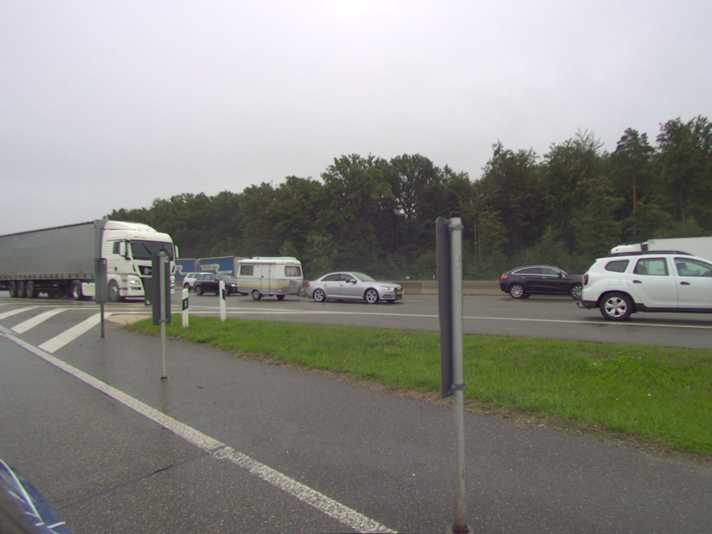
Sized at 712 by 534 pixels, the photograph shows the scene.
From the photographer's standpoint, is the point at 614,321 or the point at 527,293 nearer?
the point at 614,321

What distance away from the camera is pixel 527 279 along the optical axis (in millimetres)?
22227

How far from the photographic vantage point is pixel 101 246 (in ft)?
73.9

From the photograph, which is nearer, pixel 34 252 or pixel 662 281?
pixel 662 281

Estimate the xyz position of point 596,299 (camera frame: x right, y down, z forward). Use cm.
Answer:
(573, 75, 1036)

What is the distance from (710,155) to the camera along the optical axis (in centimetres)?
7159

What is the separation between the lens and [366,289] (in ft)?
61.9

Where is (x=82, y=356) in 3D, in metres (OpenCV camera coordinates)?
(-4.92, 1.57, 8.21)

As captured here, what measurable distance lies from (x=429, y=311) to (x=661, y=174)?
76.6 meters

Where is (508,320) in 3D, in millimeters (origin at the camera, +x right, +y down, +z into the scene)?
(3694, 1251, 10606)

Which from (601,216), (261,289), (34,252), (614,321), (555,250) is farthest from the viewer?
(555,250)

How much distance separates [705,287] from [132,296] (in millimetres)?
22869

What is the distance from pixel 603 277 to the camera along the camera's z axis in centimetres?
1032

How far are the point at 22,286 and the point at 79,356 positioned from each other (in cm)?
2520

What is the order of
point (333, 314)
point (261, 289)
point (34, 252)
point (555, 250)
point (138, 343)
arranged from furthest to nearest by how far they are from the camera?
point (555, 250) > point (34, 252) > point (261, 289) > point (333, 314) > point (138, 343)

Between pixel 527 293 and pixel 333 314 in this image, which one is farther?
pixel 527 293

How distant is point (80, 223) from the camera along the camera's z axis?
23.7m

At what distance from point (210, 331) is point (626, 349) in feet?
26.7

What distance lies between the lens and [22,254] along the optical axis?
2787 centimetres

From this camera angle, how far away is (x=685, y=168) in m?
70.4

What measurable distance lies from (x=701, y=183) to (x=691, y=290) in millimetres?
77910

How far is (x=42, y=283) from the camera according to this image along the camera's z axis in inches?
1082

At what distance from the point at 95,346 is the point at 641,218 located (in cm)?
7349
